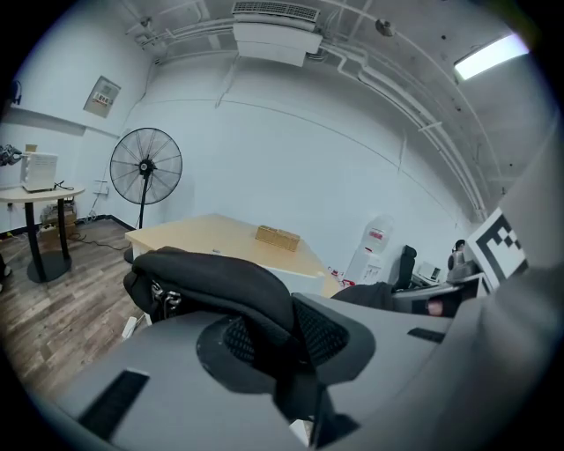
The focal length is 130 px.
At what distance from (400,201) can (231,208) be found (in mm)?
2390

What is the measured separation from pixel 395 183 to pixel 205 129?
2.722 m

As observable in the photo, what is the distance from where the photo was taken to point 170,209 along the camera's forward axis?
150.2cm

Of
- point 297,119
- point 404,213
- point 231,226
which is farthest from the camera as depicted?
point 404,213

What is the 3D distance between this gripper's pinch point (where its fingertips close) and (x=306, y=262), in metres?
0.762

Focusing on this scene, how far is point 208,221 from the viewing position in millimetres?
1003

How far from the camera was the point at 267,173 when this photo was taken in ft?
4.871

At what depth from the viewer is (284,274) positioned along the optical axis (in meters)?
0.402

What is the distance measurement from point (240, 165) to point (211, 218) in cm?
74.0

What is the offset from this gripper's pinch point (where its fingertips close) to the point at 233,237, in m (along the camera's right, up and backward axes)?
(-0.325, -0.019, -0.746)

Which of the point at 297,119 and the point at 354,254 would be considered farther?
the point at 354,254

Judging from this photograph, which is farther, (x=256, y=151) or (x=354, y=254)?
(x=354, y=254)

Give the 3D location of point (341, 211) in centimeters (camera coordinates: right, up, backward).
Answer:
(75.0, 18.6, -158.0)

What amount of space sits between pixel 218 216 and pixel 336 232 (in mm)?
1401

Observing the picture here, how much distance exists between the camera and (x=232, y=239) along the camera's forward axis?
2.642ft

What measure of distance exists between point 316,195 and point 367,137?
1141mm

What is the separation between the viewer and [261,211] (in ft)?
5.089

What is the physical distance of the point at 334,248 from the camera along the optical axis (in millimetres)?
1652

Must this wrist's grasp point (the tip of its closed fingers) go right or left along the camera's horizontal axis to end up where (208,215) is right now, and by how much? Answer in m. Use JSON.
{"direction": "left", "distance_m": 0.725}

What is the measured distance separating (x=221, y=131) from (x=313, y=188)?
1.356 metres

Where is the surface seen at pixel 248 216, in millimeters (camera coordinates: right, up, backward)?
(-399, 124, -1555)

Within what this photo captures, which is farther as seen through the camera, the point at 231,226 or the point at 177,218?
the point at 177,218

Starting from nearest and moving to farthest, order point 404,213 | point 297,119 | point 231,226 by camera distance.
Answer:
point 231,226
point 297,119
point 404,213

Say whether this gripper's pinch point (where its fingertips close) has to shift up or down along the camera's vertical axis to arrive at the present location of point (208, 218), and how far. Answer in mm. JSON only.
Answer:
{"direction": "up", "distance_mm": 121}

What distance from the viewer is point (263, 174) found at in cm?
148.7

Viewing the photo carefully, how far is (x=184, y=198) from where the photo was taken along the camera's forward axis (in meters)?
1.491

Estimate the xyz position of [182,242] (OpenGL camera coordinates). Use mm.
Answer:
(-460, -75, -537)
